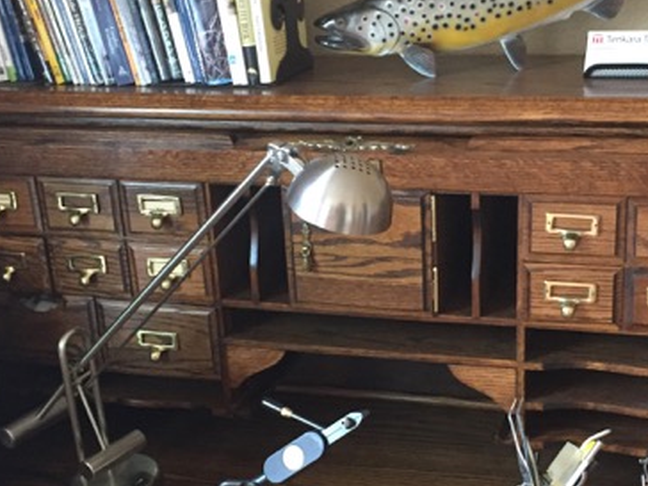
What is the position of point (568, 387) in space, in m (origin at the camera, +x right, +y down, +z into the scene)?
(0.30, 0.17, 1.31)

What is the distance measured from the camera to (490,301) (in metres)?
1.31

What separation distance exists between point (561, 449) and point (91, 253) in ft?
2.13

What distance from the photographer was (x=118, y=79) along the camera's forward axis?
4.65ft

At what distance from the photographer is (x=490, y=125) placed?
3.94 feet

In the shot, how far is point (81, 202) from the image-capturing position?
4.55ft

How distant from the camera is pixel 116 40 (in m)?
1.40

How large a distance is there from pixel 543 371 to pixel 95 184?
0.60 metres

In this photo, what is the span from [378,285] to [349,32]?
310 millimetres

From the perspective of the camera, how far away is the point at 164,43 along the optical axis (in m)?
1.38

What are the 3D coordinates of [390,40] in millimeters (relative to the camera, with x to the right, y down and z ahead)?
(81, -244, 1335)

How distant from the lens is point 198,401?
57.2 inches

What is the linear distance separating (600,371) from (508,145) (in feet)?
1.08

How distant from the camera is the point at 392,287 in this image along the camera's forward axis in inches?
50.9

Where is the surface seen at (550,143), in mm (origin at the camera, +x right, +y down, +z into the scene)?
(245, -107, 1180)

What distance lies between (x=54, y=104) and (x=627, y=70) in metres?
0.69

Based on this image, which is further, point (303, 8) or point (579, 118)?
point (303, 8)

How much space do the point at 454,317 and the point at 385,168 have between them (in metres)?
0.20

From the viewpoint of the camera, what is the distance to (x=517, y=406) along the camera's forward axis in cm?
128

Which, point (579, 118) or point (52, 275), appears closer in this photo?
point (579, 118)
